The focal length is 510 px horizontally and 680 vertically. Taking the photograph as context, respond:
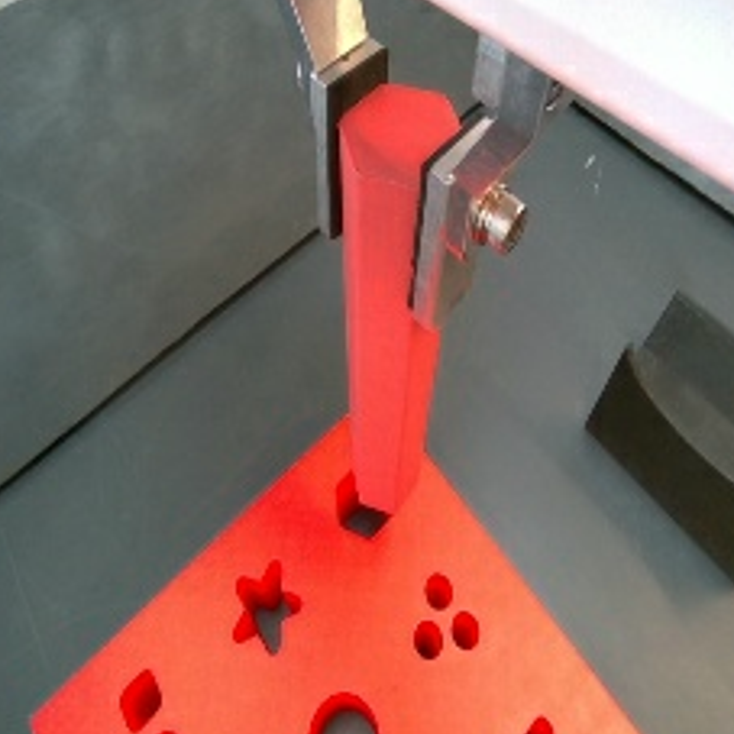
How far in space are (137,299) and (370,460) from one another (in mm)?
252

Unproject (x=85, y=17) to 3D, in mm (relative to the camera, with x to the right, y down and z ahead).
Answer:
(-198, -184, 345)

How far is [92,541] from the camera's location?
13.20 inches

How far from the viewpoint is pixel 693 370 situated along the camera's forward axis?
37.1 cm

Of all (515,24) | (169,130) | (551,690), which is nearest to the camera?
(515,24)

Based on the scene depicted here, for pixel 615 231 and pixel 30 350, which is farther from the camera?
pixel 615 231

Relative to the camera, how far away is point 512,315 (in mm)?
410

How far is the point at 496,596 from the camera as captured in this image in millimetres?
270

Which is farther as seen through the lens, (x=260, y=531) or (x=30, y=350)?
(x=30, y=350)

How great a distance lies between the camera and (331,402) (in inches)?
14.88

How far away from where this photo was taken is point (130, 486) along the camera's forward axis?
0.351m

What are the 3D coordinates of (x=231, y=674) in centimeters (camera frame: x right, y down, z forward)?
(-6.9, 11.6, 25.5)

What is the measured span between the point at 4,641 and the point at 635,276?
0.500 m

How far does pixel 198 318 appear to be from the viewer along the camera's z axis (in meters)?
0.403

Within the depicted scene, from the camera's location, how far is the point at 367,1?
44.5cm

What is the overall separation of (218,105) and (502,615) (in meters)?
0.341

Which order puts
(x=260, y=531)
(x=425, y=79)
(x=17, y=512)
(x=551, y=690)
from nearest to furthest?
(x=551, y=690), (x=260, y=531), (x=17, y=512), (x=425, y=79)

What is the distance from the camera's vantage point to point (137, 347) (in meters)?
0.382

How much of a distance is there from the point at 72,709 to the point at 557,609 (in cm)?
27.1

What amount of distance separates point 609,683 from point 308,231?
332 millimetres

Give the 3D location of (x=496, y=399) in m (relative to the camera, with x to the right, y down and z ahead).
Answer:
(0.096, 0.018, 0.378)

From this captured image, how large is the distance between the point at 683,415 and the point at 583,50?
359 mm

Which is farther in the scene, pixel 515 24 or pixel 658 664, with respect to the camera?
pixel 658 664
